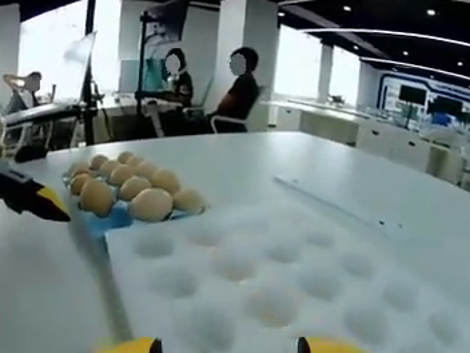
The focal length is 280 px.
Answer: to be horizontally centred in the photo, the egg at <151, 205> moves right.
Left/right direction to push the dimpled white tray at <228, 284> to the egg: left.
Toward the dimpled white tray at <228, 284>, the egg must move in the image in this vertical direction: down.
